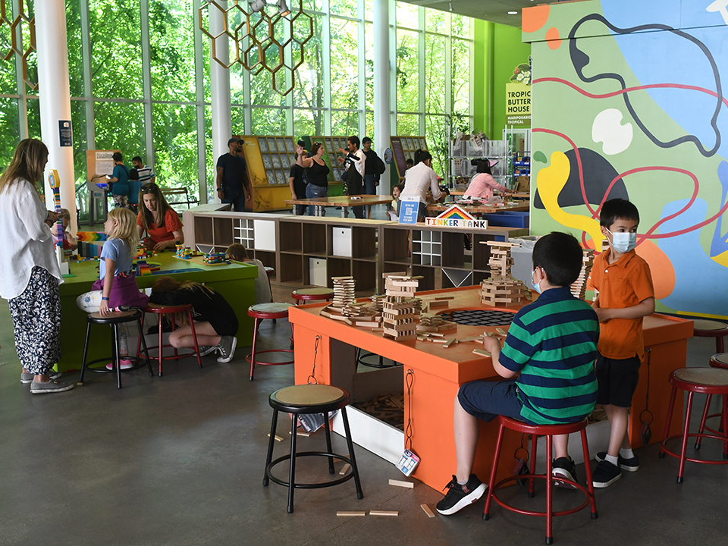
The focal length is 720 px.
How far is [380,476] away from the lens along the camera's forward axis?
349 centimetres

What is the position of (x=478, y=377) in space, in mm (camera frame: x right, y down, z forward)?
(500, 456, 3136)

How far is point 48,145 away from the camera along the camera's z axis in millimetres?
11171

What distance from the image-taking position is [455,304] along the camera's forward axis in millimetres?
4320

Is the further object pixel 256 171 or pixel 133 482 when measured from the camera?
pixel 256 171

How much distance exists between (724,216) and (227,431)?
15.3 ft

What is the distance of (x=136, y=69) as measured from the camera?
627 inches

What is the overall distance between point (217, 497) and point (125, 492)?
1.47 ft

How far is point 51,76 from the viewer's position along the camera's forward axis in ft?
35.8

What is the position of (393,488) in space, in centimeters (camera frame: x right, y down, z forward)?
(14, 101, 335)

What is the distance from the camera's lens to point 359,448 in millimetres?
3873

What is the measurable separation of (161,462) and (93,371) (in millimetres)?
1897

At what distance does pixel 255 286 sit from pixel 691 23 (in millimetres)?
4477

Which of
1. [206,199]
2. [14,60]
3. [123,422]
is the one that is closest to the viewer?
[123,422]

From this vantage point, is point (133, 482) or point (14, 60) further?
point (14, 60)

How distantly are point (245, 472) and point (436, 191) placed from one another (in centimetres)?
681

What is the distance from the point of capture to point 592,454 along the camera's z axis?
3651mm

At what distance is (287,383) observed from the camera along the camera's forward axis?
5.05 meters

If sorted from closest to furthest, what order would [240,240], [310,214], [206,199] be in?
[240,240] < [310,214] < [206,199]

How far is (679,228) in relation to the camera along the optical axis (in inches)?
256

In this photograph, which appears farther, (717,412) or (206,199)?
(206,199)

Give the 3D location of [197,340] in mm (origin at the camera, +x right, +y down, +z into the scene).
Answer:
(-1290, 527, 5610)

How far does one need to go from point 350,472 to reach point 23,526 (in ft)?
4.76
